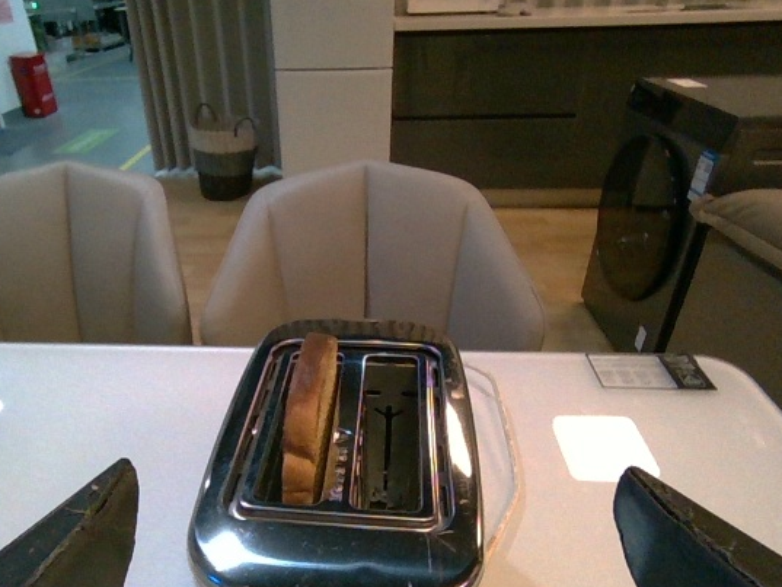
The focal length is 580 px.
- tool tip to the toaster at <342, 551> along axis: 11.1 cm
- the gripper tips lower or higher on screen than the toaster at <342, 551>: higher
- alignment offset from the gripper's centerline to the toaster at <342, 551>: left by 0.1 cm / down by 14.5 cm
